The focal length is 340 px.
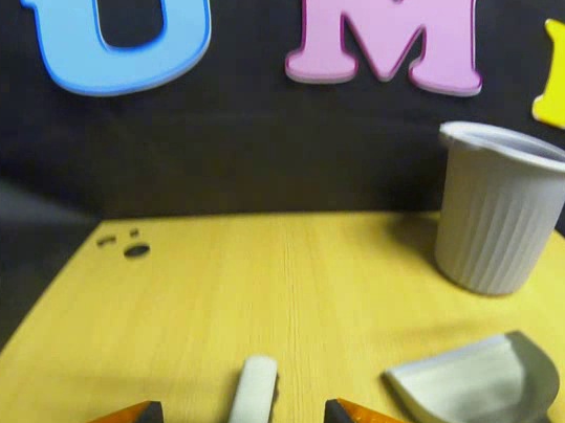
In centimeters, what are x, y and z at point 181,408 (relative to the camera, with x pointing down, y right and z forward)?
(24.3, -10.5, 29.4)

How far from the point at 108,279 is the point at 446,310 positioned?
574 millimetres

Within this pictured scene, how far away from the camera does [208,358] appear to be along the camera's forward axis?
1.214 ft

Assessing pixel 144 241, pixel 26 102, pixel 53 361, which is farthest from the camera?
pixel 144 241

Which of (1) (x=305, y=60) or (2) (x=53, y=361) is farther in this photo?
(1) (x=305, y=60)

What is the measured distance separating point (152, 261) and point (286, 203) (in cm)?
30.0

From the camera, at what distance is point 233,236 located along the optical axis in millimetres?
676

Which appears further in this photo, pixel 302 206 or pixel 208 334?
pixel 302 206

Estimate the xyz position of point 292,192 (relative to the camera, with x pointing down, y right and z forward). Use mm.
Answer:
(-45, 22, 677)

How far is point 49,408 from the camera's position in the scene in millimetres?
263

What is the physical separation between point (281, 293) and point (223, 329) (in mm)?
115

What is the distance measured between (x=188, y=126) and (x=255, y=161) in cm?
14.7

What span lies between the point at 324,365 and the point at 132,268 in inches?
15.92

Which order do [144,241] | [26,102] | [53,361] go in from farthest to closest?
1. [144,241]
2. [26,102]
3. [53,361]

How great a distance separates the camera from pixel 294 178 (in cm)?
65.9

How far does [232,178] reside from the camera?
65.0cm

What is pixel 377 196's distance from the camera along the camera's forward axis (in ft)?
2.257

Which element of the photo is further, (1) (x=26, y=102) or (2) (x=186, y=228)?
(2) (x=186, y=228)

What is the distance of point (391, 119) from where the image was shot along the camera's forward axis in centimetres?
58.8

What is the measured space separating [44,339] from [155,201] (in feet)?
1.277

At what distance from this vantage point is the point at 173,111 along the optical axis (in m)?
0.547

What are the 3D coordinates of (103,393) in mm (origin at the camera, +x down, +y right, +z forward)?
(243, -211, 302)

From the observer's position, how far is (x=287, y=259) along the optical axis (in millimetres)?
590
